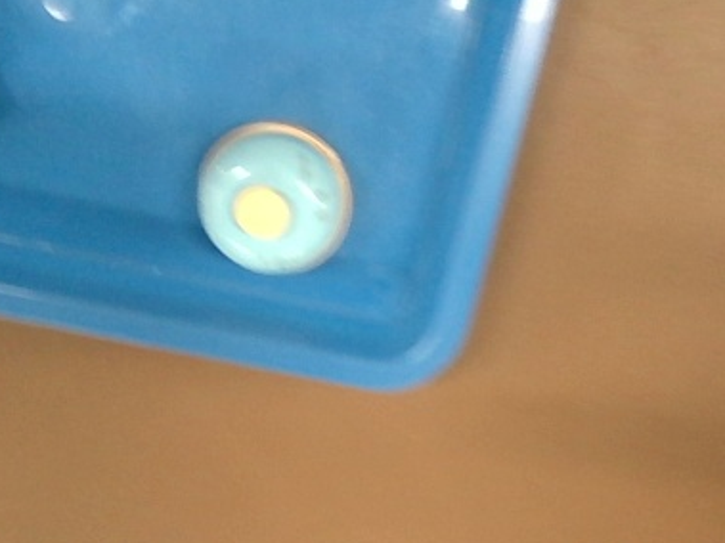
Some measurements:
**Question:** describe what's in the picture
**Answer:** A round, shiny light-blue object with a yellow center sits near the corner of a blue tray on a brown surface.

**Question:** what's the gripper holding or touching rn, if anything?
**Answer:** nothing visible

**Question:** Estimate the distance from the camera to the spot near column 276, row 197. [cm] Just the number.
**Answer:** 29.3

**Question:** what is distance of the spot at column 370, row 478 to the camera
[cm] Just the number.
**Answer:** 37.6

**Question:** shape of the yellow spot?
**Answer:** round, like a disc

